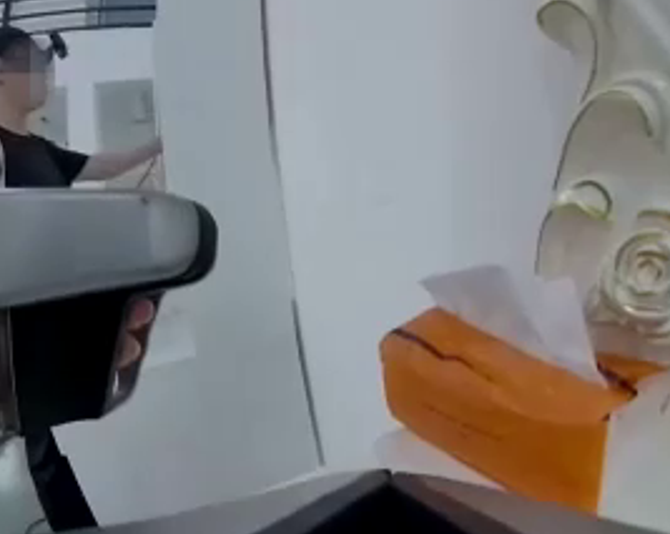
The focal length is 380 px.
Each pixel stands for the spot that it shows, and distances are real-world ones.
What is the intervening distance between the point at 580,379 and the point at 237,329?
767 mm

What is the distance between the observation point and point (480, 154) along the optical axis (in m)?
0.294

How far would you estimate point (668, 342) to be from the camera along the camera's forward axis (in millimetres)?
139

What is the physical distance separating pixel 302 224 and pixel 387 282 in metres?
0.315

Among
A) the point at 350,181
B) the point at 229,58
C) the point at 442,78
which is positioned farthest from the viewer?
the point at 229,58

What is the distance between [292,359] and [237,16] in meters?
0.798

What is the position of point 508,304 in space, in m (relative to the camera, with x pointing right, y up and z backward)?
(0.089, -0.019, -0.180)

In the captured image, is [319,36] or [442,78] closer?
[442,78]

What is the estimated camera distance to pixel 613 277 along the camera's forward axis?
163 millimetres

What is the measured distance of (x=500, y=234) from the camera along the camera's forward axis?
28.8 cm

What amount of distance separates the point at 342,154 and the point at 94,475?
886mm

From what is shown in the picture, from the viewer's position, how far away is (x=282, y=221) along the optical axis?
0.847 metres

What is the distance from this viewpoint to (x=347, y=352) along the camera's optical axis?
0.646 metres

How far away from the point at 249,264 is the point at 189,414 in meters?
0.368

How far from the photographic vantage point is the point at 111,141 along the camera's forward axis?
3000mm

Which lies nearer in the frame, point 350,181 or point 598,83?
point 598,83

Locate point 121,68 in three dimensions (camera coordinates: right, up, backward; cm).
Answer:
(-175.8, 157.9, -274.3)

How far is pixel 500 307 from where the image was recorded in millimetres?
184

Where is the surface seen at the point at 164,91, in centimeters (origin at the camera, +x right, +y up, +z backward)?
(-36.6, 36.6, -74.5)

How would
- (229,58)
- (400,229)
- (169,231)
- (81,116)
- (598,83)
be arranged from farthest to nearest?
(81,116) > (229,58) > (400,229) > (598,83) > (169,231)

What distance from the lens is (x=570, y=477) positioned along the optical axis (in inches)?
4.89

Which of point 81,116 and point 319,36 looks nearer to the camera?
point 319,36

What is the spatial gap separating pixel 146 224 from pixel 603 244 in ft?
0.706
